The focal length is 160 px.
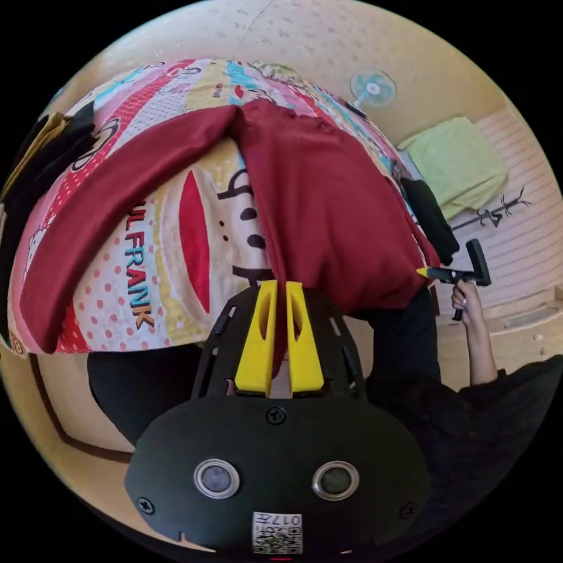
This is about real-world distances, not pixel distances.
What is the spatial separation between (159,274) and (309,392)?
171 mm

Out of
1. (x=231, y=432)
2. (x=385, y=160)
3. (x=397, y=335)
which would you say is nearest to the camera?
(x=231, y=432)

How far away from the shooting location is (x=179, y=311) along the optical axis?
0.493 ft

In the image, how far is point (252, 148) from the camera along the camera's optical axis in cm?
20.8

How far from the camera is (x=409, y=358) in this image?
0.359 metres

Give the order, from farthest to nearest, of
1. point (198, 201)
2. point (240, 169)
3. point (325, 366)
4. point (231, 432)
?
point (240, 169), point (198, 201), point (325, 366), point (231, 432)

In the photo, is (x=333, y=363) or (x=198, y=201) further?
(x=198, y=201)

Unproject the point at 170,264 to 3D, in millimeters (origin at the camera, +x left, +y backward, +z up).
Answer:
(119, -148, 24)

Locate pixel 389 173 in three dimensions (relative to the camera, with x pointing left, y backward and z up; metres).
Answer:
(-0.476, -0.549, 0.514)

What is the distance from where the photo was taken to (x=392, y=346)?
0.411 m

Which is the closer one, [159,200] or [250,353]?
[250,353]

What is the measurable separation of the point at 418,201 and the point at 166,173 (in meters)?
0.860

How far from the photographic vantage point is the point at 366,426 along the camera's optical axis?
4.1 centimetres

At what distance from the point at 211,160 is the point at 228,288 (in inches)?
7.86

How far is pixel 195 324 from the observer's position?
0.158 m

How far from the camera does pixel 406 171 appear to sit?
2.090 ft

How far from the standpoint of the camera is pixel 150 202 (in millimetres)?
142

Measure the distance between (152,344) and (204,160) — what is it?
0.257m

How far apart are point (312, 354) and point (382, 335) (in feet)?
1.620

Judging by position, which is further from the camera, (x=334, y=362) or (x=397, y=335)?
(x=397, y=335)

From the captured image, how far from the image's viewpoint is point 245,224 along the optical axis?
19.2cm

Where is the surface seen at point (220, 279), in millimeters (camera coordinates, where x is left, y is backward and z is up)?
(68, -171, 9)

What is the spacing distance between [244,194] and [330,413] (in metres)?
0.239
